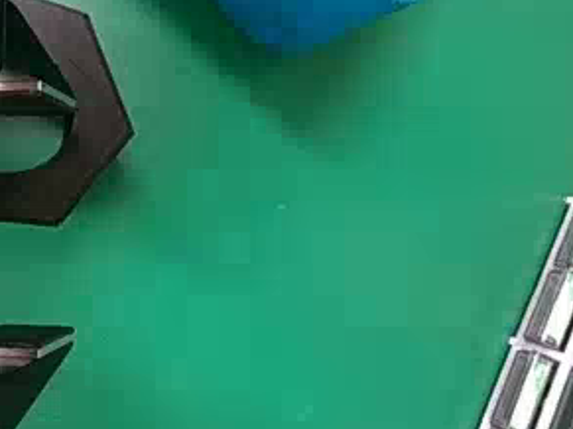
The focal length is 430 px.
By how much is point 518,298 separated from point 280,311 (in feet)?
0.88

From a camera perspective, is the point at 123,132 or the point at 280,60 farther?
the point at 280,60

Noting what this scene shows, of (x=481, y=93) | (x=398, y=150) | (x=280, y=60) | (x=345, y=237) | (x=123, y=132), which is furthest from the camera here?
(x=481, y=93)

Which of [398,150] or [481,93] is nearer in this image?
[398,150]

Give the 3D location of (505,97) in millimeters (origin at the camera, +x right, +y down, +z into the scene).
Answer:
(195, -105, 392)

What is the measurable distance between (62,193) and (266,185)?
4.91 inches

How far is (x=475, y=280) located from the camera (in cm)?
38.6

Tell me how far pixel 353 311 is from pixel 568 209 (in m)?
0.29

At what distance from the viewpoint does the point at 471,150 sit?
0.37 m

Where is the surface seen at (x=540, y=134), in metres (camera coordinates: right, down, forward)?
(0.244, -0.077, 0.423)

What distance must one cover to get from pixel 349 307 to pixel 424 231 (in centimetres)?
9.2

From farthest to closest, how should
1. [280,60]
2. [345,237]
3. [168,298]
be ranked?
[345,237], [280,60], [168,298]

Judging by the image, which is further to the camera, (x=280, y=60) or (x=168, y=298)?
(x=280, y=60)

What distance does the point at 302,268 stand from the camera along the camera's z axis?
11.40 inches

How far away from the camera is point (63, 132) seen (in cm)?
19.6

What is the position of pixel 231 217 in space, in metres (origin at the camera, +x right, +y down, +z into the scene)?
(-0.034, 0.002, 0.260)

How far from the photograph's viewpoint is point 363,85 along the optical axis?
0.31 meters

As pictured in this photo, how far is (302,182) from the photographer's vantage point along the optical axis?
0.938 ft

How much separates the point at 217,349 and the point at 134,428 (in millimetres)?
64

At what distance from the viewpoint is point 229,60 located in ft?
0.83

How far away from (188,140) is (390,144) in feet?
0.52

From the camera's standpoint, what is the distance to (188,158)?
24.5 cm

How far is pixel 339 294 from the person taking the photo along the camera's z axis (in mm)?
308
